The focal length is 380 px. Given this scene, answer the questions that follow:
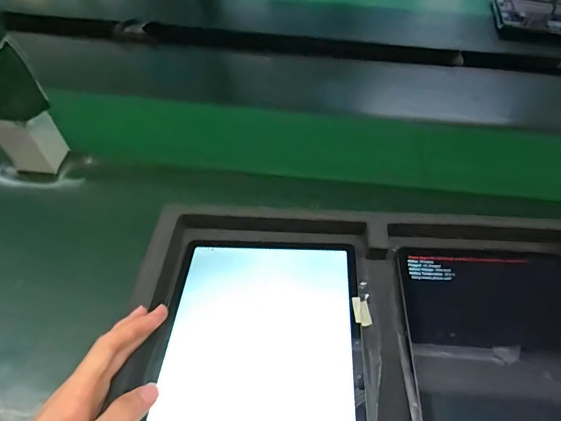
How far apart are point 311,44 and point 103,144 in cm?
44.0

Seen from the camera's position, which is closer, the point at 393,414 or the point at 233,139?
the point at 393,414

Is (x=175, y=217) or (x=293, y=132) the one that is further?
(x=293, y=132)

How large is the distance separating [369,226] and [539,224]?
17.2 cm

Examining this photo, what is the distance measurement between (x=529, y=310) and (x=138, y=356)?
0.355 meters

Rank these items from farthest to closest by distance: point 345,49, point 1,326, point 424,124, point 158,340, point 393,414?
1. point 345,49
2. point 424,124
3. point 1,326
4. point 158,340
5. point 393,414

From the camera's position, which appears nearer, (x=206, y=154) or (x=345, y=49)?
(x=206, y=154)

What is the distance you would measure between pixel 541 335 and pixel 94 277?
0.442 m

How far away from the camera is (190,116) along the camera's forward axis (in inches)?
20.79

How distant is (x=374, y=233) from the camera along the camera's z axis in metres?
0.367

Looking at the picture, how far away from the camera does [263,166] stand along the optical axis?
569mm

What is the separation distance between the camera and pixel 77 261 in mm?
419

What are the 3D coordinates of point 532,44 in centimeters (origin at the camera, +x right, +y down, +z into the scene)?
(44.5, -29.2, 62.9)

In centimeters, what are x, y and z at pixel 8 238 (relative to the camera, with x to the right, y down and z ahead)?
(-28.2, 2.9, 42.9)

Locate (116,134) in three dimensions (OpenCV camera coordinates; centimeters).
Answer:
(-19.6, -9.3, 48.2)

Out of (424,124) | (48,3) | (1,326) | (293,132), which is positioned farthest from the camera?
(48,3)

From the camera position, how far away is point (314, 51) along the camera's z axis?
0.734 metres

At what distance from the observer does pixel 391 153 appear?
21.08 inches

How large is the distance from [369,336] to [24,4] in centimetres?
111.1

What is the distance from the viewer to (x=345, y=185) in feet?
1.460

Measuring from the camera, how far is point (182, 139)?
1.723 ft

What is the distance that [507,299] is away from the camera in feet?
1.229

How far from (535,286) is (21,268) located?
512 millimetres
